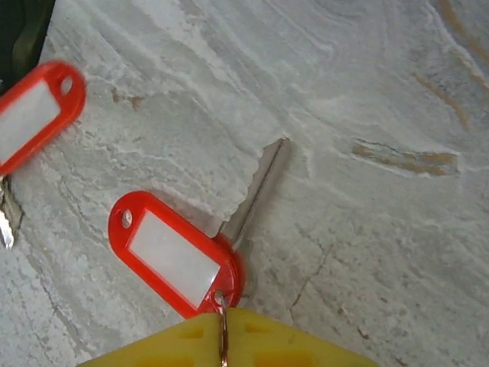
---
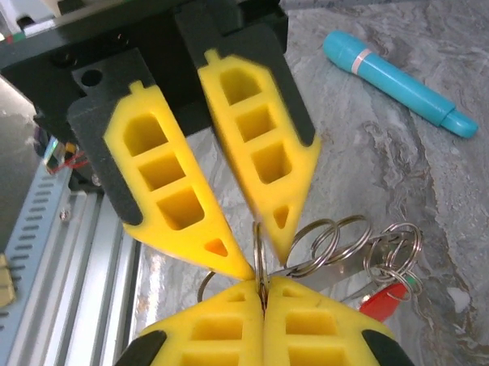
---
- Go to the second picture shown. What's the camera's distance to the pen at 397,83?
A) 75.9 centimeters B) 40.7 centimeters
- B
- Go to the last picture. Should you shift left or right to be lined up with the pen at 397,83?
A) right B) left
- A
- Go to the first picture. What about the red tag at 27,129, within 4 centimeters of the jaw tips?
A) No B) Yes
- A
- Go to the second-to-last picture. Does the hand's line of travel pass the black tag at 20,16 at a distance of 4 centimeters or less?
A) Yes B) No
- B
